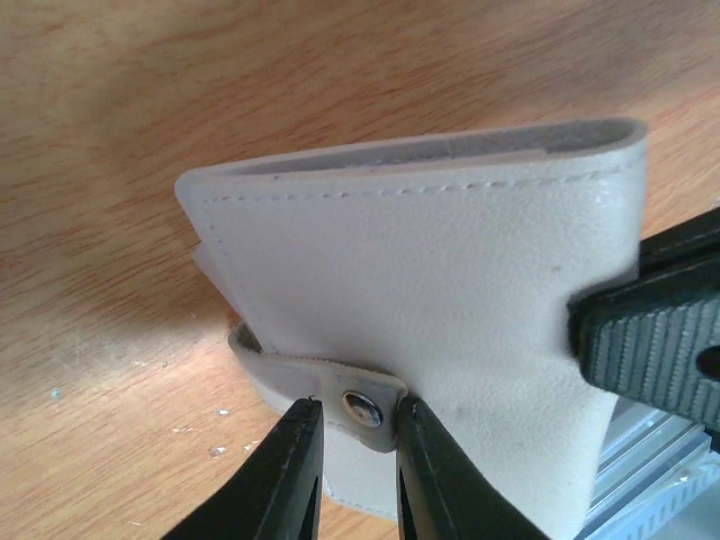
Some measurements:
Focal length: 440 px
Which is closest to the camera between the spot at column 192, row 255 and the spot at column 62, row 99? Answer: the spot at column 62, row 99
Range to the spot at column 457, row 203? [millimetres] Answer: 63 millimeters
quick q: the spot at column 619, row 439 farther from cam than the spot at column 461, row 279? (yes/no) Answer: yes
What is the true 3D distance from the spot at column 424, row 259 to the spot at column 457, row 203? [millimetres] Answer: 12 millimeters
